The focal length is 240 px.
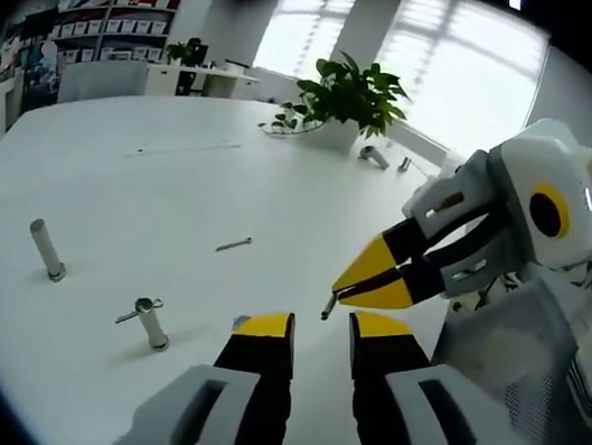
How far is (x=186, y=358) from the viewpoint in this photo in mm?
162

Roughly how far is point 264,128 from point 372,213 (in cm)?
48.7

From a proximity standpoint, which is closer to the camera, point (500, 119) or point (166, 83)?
point (500, 119)

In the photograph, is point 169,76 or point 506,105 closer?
point 506,105

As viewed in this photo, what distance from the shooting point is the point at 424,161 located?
4.902 feet

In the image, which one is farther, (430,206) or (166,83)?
(166,83)

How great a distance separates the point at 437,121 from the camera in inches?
73.89

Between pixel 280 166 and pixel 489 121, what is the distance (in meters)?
2.232

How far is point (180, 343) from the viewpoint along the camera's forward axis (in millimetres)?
171

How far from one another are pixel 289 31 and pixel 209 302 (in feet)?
12.997

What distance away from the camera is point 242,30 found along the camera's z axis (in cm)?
337.9

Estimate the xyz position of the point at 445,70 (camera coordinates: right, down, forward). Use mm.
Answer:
(1451, -1500, 1630)

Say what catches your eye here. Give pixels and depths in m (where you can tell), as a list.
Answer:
- fitted metal pin [149,323]: 0.133 m
- bare metal pin [47,250]

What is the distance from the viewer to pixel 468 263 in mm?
114

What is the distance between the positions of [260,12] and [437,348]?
4.919 meters

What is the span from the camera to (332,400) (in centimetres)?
16.7

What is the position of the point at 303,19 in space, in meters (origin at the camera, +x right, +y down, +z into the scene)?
(0.033, -2.998, 2.575)

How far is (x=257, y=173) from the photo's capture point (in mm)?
475
